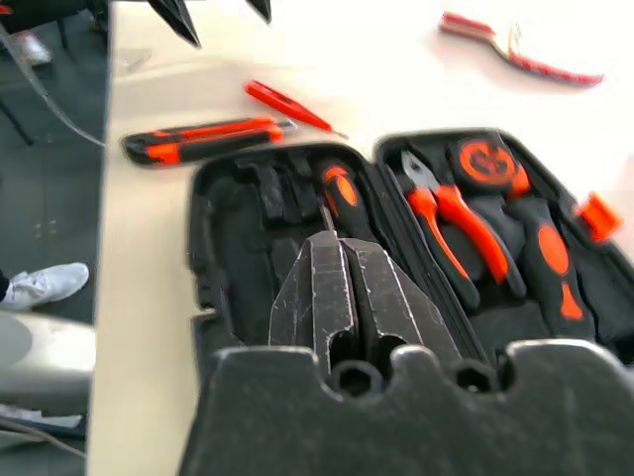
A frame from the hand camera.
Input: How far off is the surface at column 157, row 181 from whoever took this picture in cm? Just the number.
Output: 31.8
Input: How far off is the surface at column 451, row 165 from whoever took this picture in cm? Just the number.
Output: 31.2
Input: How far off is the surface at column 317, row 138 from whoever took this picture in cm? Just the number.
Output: 35.9
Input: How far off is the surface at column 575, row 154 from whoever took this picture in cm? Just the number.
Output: 33.6
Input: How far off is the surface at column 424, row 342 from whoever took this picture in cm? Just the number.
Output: 6.0
